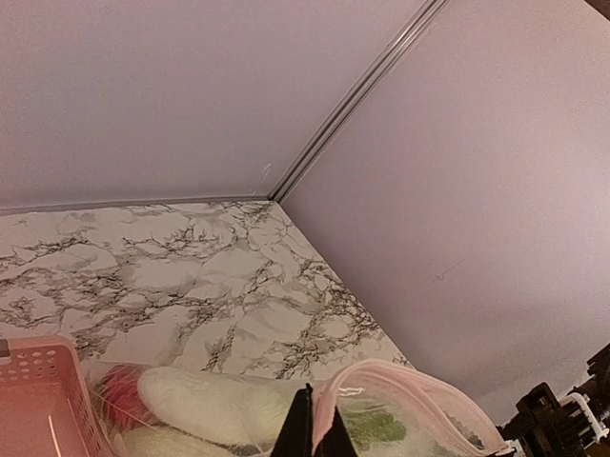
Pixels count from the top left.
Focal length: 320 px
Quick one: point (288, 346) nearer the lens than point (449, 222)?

yes

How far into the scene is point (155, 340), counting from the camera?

14.7 inches

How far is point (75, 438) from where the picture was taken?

8.6 inches

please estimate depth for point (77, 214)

16.3 inches

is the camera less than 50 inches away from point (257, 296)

yes

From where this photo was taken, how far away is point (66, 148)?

14.1 inches

